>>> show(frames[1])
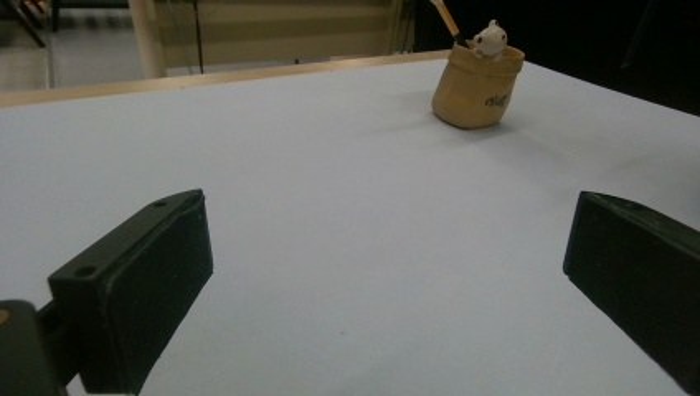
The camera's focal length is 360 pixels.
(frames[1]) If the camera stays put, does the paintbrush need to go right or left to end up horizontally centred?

Left.

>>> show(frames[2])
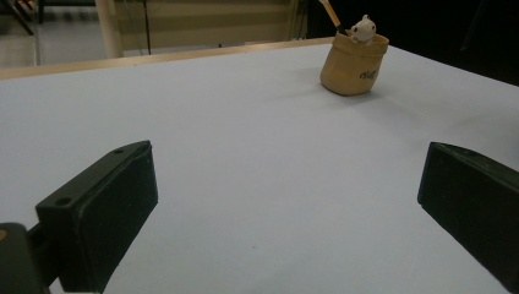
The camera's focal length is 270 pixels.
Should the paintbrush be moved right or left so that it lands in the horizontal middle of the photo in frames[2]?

Left.

